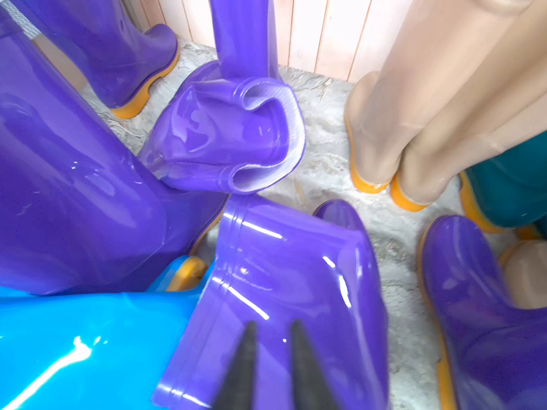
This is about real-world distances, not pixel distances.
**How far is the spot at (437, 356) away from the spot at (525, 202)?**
210 mm

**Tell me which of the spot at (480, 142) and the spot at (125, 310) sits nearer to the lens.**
the spot at (125, 310)

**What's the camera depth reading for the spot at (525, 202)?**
283 mm

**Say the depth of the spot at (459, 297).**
259 mm

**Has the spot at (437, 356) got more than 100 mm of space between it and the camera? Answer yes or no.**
yes

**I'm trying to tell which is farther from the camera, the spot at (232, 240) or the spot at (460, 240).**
the spot at (460, 240)

